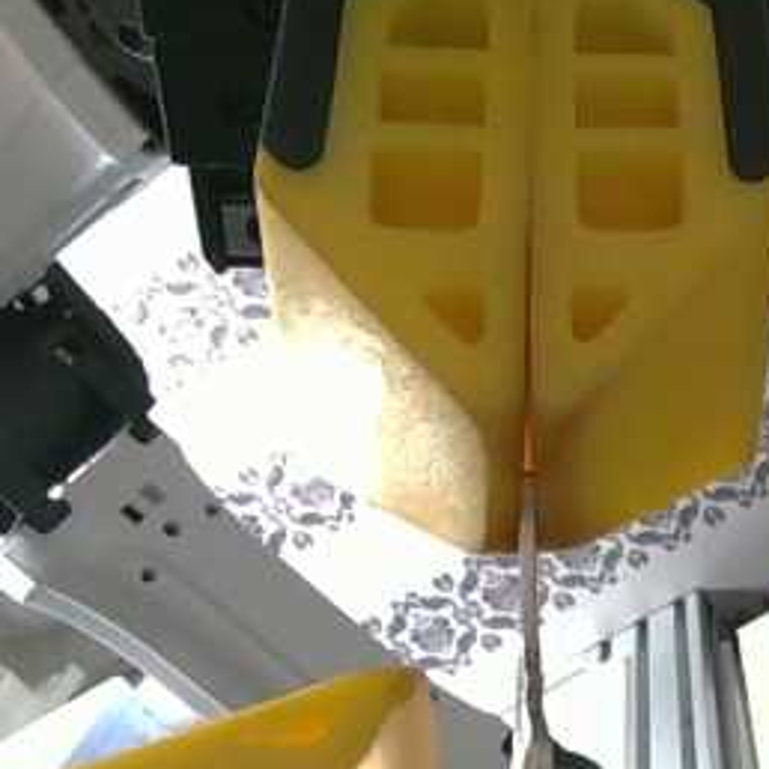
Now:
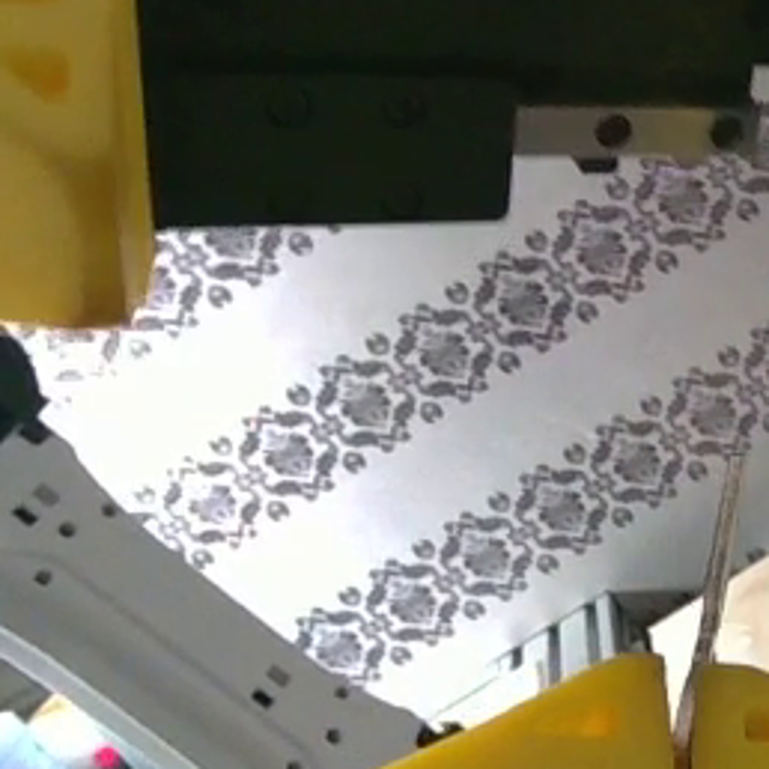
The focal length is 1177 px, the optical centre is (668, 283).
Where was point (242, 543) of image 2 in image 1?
[341, 527]
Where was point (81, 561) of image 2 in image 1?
[184, 560]
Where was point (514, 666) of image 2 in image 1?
[602, 658]
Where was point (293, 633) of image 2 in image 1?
[388, 616]
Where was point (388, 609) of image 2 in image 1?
[481, 597]
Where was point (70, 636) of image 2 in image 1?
[171, 631]
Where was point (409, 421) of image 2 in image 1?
hidden
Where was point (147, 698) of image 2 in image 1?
[245, 697]
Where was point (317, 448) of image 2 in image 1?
hidden
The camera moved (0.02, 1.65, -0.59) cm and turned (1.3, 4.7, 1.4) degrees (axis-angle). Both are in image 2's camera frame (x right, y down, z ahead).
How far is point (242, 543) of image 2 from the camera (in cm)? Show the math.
Match in image 1: (341, 527)
Lens distortion: small
With the camera's turn undone = (341, 527) rotated by (-1.3, -4.7, -1.4) degrees = (239, 571)
Disparity in y = 571 - 543 = 28 px
Pixels from centre = 571 - 283 = 288 px
Depth = (focal length * move down - pixels from centre * move ahead) / disparity = (1177 * 1.65 - 288 * (-0.59)) / 28 = (1942.05 - (-169.92)) / 28 = 2111.97 / 28 = 75.4 cm
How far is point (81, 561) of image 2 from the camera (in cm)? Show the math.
Match in image 1: (184, 560)
Lens distortion: small
With the camera's turn undone = (184, 560) rotated by (-1.3, -4.7, -1.4) degrees = (71, 613)
Disparity in y = 613 - 561 = 52 px
Pixels from centre = 613 - 283 = 330 px
Depth = (focal length * move down - pixels from centre * move ahead) / disparity = (1177 * 1.65 - 330 * (-0.59)) / 52 = (1942.05 - (-194.7)) / 52 = 2136.75 / 52 = 41.1 cm
